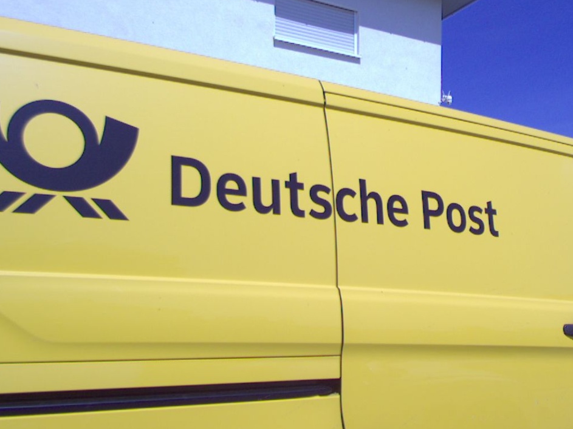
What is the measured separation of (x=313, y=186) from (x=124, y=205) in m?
0.50

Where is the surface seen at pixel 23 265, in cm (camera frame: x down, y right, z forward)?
(12, -61, 147)

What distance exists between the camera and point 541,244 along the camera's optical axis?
210cm

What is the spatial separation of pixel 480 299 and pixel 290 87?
91 cm

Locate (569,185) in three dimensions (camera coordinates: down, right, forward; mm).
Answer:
(-113, 1110, 2246)

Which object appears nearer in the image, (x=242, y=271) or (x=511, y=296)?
(x=242, y=271)

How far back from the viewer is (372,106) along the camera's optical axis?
1.78m

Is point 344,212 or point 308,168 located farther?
point 344,212

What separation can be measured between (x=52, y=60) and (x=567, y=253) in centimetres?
182

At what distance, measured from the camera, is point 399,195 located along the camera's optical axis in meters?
1.83

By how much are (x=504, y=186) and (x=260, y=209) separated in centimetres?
101

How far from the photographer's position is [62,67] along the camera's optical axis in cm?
182

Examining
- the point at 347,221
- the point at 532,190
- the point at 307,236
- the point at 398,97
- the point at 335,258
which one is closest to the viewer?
the point at 307,236

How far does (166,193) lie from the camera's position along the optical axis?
169cm

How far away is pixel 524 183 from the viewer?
2125mm

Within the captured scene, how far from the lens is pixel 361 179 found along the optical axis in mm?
1535

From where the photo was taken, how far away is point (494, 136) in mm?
2100

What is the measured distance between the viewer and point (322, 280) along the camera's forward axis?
1653mm

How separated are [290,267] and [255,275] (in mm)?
107

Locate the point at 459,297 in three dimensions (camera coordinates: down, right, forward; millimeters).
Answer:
(242, 528, 1768)

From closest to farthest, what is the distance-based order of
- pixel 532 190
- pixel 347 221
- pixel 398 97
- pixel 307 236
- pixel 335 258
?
pixel 307 236, pixel 347 221, pixel 335 258, pixel 398 97, pixel 532 190

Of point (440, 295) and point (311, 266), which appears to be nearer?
point (311, 266)

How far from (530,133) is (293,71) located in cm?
107
